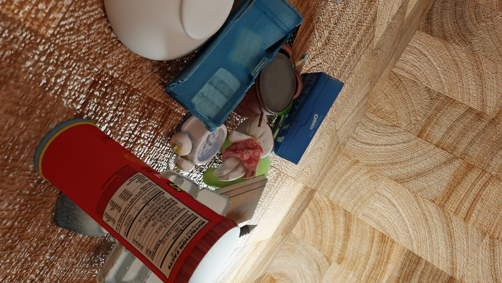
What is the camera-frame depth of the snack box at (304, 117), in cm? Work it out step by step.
Edge pixels: (325, 73), (277, 156)
Actual span across the line of sight ~ 22.4 cm
Span in the image = sqrt((325 - 277)**2 + (156 - 73)**2) = 96 px
Focal length ~ 360 px
Depth = focal length * actual span / span in the image = 360 * 22.4 / 96 = 84.0 cm
